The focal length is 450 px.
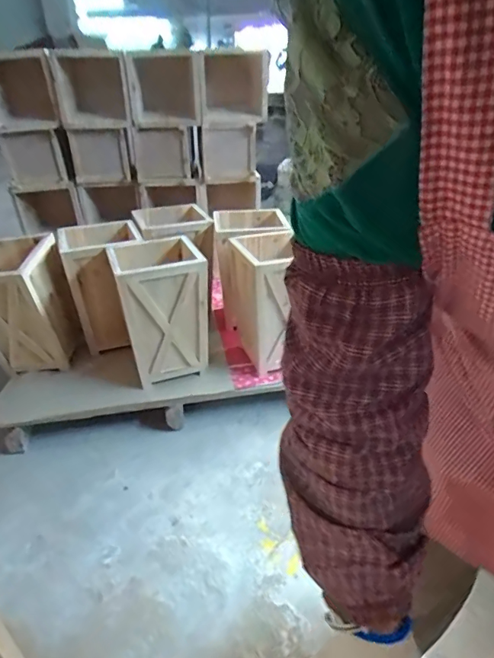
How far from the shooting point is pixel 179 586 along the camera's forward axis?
3.120ft

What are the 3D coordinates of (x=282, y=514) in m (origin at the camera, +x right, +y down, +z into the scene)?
(0.086, 0.448, 1.088)

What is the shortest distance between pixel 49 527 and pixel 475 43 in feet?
4.068

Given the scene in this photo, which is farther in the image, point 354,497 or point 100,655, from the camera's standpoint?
point 100,655

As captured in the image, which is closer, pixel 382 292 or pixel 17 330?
pixel 382 292

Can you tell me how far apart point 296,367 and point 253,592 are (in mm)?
829

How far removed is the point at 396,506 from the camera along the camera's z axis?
317mm

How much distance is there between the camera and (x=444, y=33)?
0.556 feet

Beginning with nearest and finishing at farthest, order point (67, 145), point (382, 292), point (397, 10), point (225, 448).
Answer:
point (397, 10)
point (382, 292)
point (225, 448)
point (67, 145)

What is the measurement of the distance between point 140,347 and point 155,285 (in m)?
0.201

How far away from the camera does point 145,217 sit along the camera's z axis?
1.661m

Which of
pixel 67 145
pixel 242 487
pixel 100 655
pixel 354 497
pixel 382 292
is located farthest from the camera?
pixel 67 145

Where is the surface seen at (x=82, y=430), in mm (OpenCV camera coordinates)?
(-480, 297, 1317)

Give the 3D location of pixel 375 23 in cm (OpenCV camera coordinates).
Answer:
(5.1, -12.1, 17.9)

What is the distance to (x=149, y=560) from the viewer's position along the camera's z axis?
3.300 ft

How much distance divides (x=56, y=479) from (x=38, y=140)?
109.5 cm

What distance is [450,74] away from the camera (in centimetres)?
17.6

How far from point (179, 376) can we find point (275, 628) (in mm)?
701

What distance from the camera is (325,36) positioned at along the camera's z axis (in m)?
0.190

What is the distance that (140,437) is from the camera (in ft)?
4.430

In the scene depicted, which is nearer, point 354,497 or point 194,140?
point 354,497

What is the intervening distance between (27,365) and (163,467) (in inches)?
20.95

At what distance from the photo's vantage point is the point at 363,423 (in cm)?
28.9
